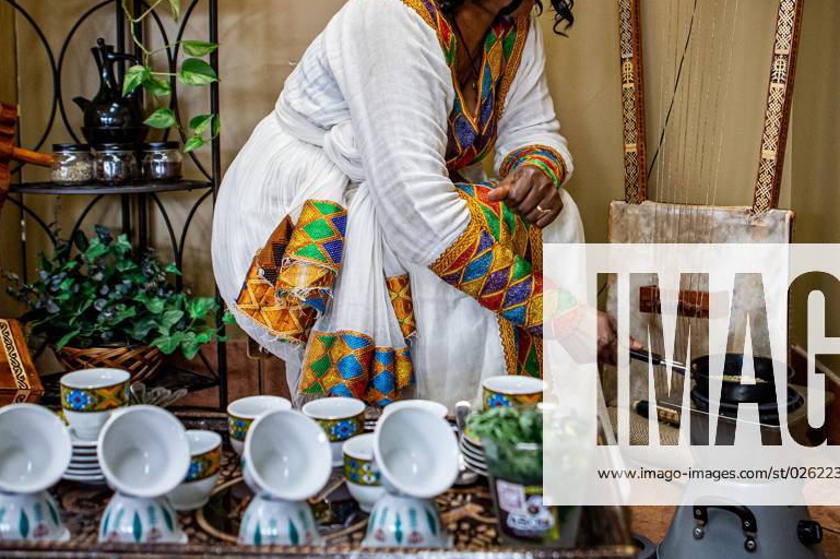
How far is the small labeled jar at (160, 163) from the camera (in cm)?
228.7
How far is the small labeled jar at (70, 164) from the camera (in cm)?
222.5
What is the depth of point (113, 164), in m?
2.242
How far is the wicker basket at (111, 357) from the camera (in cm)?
217.8
